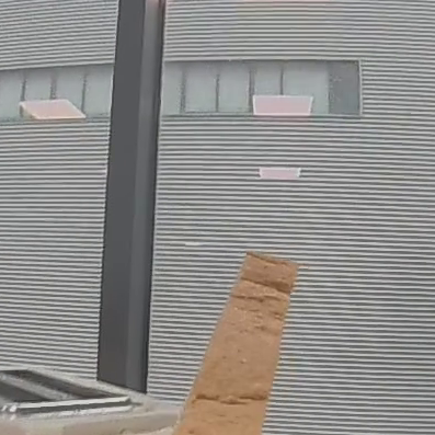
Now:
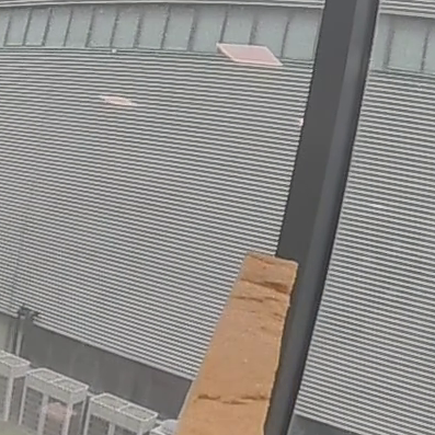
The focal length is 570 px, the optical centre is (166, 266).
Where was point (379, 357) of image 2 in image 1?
hidden
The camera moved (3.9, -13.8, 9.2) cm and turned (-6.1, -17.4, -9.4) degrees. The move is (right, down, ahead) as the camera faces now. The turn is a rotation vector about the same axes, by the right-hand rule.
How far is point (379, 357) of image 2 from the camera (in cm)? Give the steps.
Match in image 1: hidden, so can't triangulate
Depth by eye ≈ 110.3 cm
